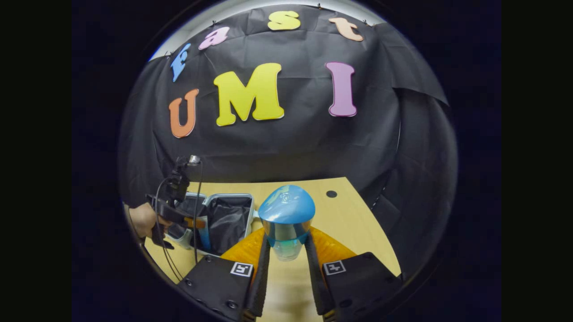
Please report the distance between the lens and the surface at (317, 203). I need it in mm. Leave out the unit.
667
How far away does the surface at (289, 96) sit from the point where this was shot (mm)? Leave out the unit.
623
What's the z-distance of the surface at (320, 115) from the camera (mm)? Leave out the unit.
662
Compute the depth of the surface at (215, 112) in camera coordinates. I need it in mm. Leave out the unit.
676
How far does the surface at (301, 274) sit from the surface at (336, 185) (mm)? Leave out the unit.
581
